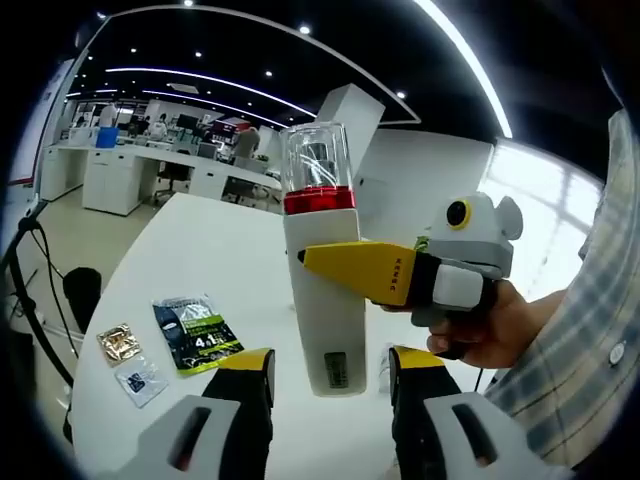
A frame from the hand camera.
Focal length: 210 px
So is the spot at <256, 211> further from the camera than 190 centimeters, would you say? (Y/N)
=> N
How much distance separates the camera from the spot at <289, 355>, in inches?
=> About 12 inches.
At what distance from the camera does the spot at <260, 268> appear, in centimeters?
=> About 54 centimeters.
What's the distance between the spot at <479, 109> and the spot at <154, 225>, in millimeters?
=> 3162 millimeters or so.
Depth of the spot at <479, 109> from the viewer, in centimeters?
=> The spot at <479, 109> sits about 166 centimeters away.
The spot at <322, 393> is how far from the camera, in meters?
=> Its depth is about 0.11 meters.
